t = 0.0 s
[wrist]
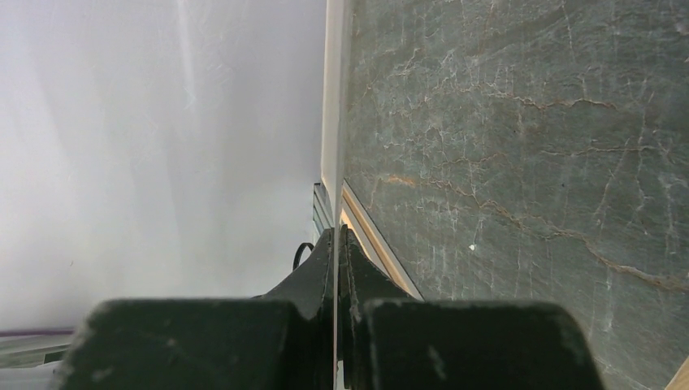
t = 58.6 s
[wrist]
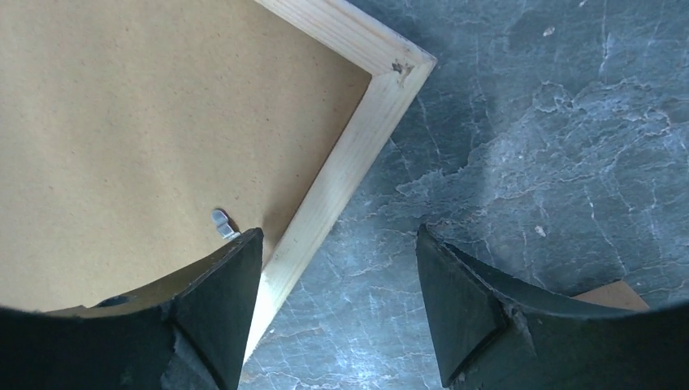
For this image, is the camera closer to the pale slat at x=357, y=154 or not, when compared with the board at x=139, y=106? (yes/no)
yes

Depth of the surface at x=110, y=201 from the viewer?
6.7in

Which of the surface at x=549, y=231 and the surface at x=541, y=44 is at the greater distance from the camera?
the surface at x=549, y=231

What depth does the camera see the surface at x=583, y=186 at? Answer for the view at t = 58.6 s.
5.2in

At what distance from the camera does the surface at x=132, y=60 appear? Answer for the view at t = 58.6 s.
5.7in

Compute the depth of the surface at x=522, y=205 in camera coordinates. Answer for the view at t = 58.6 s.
5.5in

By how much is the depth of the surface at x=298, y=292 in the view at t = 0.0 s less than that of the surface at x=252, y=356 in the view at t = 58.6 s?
4.7in

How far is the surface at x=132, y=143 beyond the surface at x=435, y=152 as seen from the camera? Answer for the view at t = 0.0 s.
12.5in

